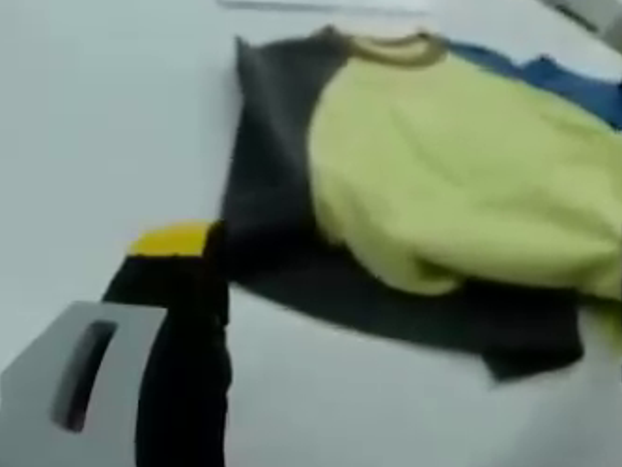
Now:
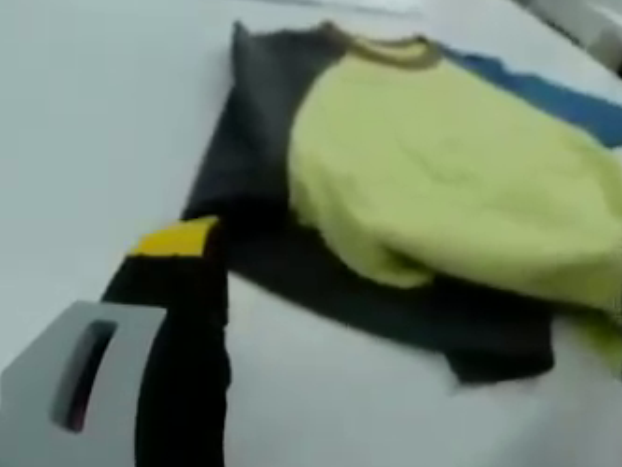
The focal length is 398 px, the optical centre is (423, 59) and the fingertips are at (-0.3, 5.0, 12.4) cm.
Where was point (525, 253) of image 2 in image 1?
[544, 250]
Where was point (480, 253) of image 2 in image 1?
[503, 252]
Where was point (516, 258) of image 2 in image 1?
[535, 256]
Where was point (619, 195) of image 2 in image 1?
out of view
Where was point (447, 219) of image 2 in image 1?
[466, 220]
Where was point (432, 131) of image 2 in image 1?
[446, 131]
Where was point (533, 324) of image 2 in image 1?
[557, 317]
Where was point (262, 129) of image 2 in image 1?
[278, 143]
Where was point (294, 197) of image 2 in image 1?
[318, 212]
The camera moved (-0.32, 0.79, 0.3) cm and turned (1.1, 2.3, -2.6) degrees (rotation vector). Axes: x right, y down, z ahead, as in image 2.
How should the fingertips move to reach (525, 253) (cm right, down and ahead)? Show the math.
In image 1: (544, 250)
Lens distortion: too large to triangulate
Depth by eye ≈ 16.3 cm
Right of the camera ≈ 4.7 cm
Down from the camera ≈ 8.9 cm
From the fingertips = (right, down, depth) − fingertips = (4.7, 8.9, 16.3) − (-0.3, 5.0, 12.4) = (5.0, 3.9, 3.9) cm
Would the fingertips close on that exact spot? no
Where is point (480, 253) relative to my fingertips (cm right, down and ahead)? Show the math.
In image 1: (503, 252)
Lens distortion: too large to triangulate
Depth by eye ≈ 16.2 cm
Right of the camera ≈ 2.6 cm
Down from the camera ≈ 8.7 cm
From the fingertips = (right, down, depth) − fingertips = (2.6, 8.7, 16.2) − (-0.3, 5.0, 12.4) = (2.9, 3.7, 3.8) cm
Would the fingertips close on that exact spot? no
